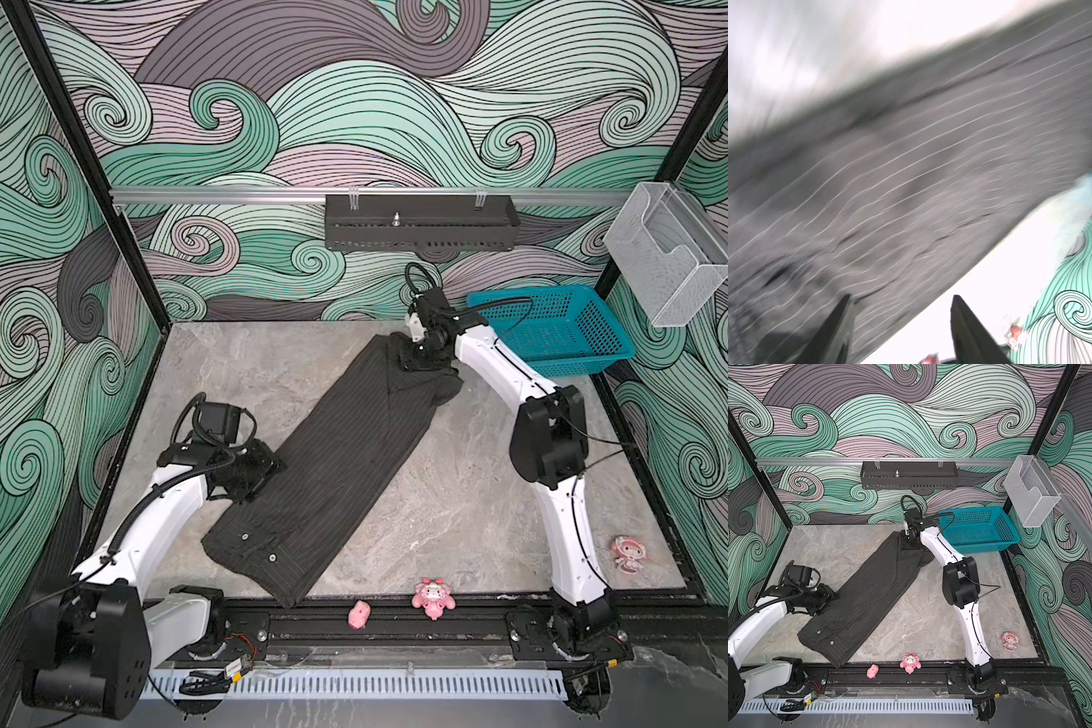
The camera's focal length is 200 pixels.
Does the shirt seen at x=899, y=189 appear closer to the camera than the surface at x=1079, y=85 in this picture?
yes
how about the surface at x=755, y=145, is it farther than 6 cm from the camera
yes
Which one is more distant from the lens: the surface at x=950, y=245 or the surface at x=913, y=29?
It would be the surface at x=950, y=245.
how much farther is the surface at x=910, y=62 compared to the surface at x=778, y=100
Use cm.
3.6 cm, approximately.
